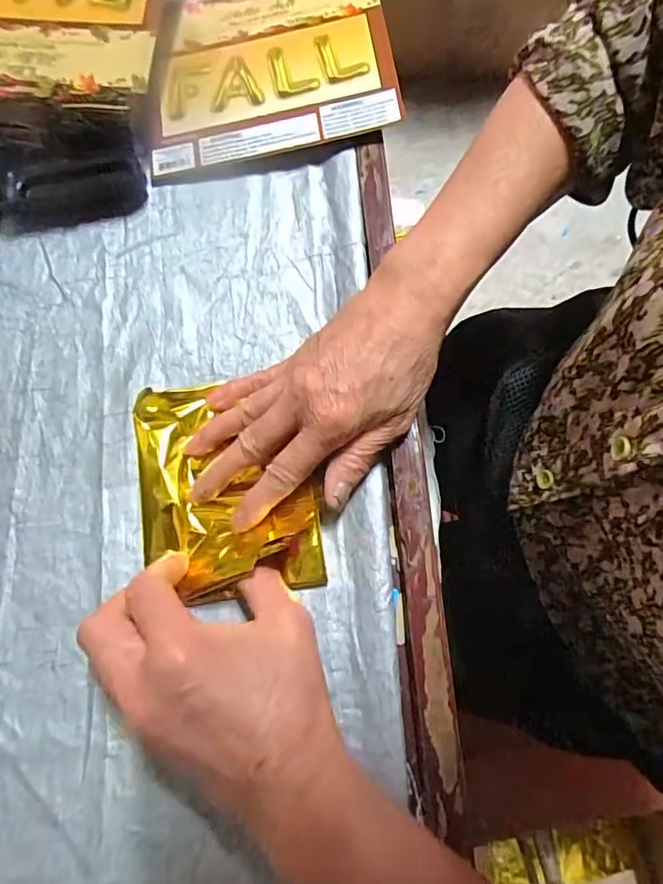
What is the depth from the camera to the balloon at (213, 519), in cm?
33.1
